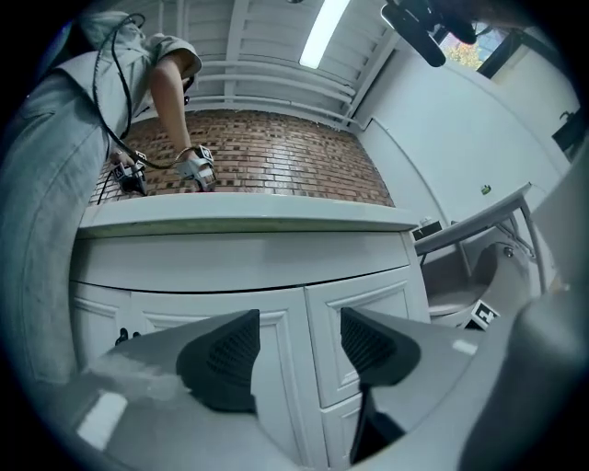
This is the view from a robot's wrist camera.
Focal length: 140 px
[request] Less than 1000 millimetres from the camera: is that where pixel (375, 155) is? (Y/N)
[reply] N
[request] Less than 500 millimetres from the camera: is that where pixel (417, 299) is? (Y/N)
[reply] Y
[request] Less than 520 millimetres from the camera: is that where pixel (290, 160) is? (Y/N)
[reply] N
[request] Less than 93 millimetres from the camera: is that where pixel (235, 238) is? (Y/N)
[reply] N
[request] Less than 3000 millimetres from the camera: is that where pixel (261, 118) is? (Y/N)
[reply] Y
